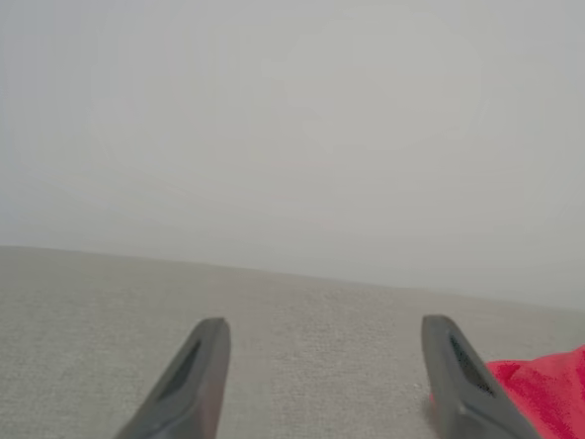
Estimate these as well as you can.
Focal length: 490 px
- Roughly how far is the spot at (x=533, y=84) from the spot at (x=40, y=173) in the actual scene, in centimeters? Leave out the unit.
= 59.7
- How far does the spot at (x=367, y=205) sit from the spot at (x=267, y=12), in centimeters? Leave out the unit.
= 26.2
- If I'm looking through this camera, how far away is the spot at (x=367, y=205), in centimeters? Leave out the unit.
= 64.2
